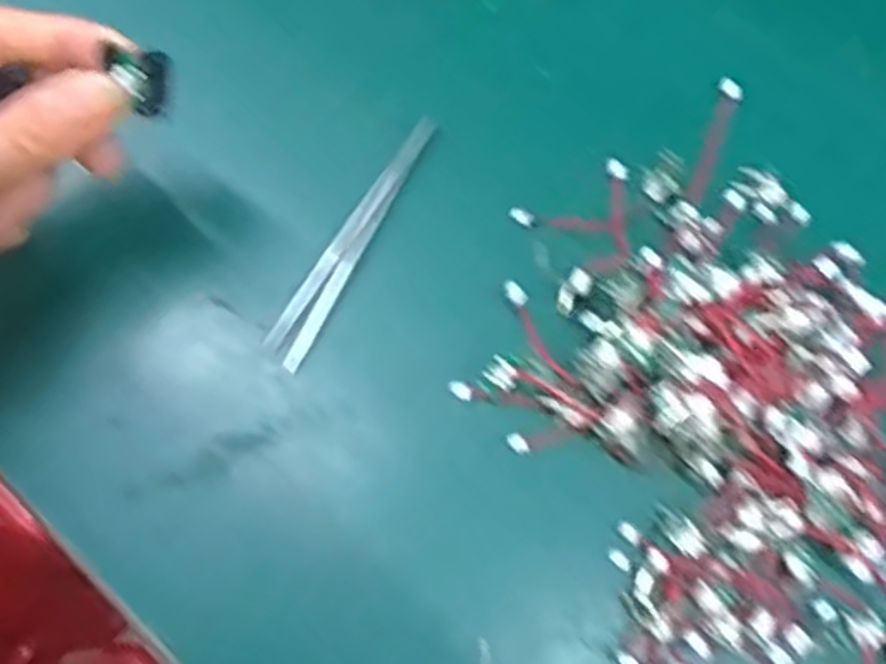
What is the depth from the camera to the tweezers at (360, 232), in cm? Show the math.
Edges: (428, 119), (276, 362)
Actual size across the line of sight: about 10.2 cm
Size in pixels = sqrt((428 - 276)^2 + (362 - 119)^2) = 287 px
Focal length: about 980 px
Distance = focal length * actual size / size in pixels = 980 * 10.2 / 287 = 34.8 cm
